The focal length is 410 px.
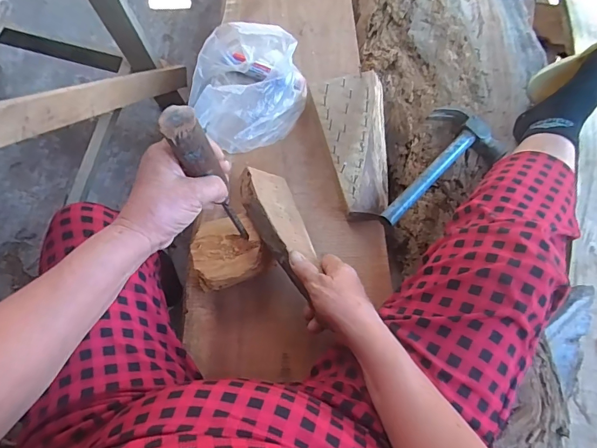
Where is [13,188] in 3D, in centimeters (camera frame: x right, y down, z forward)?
(-69.8, -8.8, 100.7)

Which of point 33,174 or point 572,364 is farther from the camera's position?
point 33,174

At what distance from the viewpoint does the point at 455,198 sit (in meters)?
0.583

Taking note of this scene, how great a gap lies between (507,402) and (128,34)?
0.855m

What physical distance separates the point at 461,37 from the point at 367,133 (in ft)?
1.102

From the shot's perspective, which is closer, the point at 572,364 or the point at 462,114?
the point at 572,364

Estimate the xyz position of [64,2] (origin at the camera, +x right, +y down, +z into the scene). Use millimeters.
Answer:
(-644, -608, 1133)

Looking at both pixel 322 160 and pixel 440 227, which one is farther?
pixel 322 160

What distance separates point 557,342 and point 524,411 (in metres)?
0.144

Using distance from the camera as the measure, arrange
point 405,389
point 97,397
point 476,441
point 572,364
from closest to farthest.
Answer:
point 476,441 < point 405,389 < point 97,397 < point 572,364

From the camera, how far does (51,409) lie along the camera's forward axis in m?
0.385

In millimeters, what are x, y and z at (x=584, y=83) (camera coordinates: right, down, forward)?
(463, -226, 665)

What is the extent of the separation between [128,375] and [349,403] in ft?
0.722

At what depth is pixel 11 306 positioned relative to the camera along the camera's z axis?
0.924ft

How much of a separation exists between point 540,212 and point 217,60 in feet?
1.735

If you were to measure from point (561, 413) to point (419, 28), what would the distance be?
0.649 meters

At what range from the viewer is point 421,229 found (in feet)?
1.932

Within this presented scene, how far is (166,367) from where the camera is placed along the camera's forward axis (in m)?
0.449

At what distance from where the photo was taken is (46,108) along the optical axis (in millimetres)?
557

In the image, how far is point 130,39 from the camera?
31.79 inches

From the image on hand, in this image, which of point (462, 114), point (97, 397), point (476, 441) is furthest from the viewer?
point (462, 114)

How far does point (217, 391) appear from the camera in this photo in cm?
33.3

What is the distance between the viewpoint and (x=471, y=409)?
36.7cm
